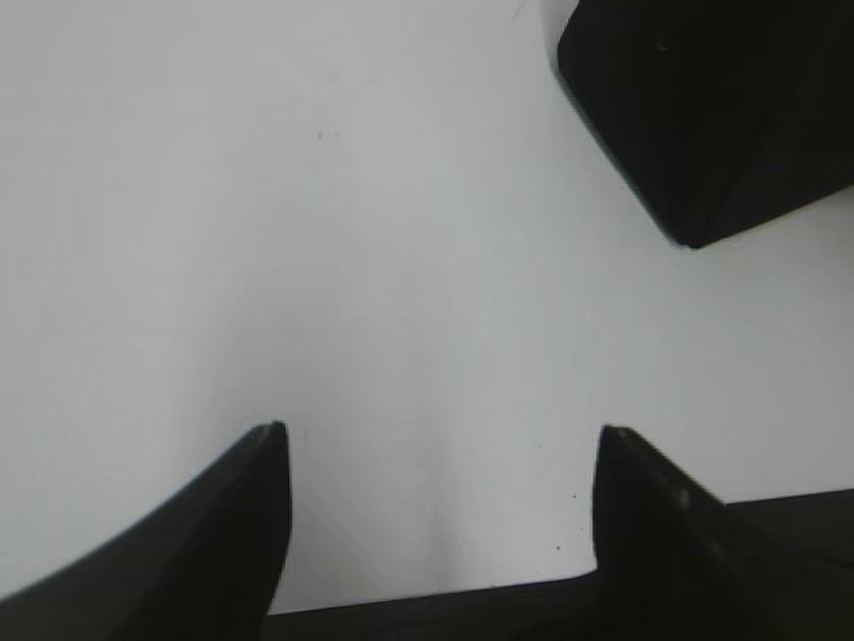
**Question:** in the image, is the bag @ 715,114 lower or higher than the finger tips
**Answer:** higher

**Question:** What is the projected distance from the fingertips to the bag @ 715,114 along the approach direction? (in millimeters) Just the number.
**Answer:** 240

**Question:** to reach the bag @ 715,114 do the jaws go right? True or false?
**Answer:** true

